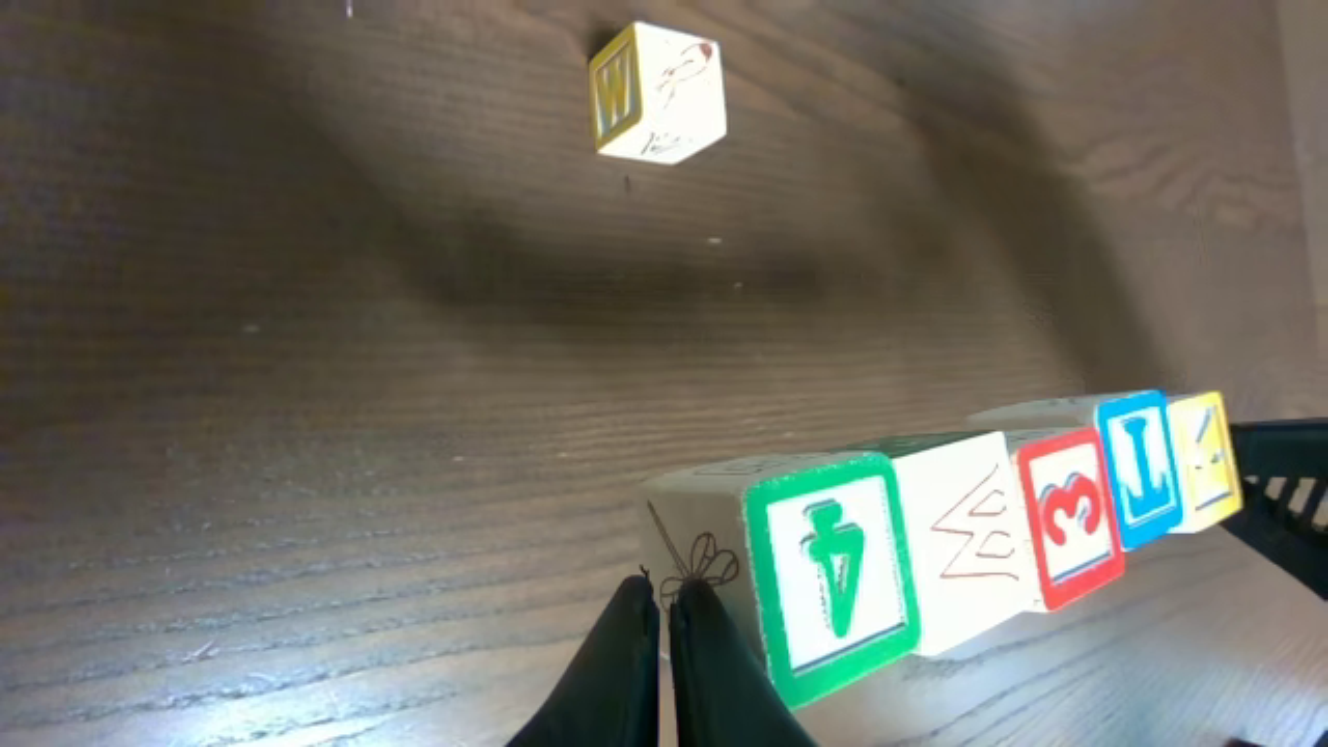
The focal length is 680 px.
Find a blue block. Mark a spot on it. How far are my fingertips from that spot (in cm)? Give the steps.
Where the fingertips would meet: at (661, 614), depth ≈ 9.5 cm
Blue block: at (1131, 424), depth ≈ 13.9 cm
Forward = object depth - fingertip depth = 13.9 - 9.5 = 4.4 cm
Right of the fingertips ≈ 9.7 cm
Down from the fingertips ≈ -2.4 cm
Total distance = sqrt(forward^2 + right^2 + down^2) = sqrt(4.4^2 + 9.7^2 + (-2.4)^2) = 10.9 cm
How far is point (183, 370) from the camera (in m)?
0.151
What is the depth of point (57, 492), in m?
0.137
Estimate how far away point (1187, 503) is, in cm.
14.5
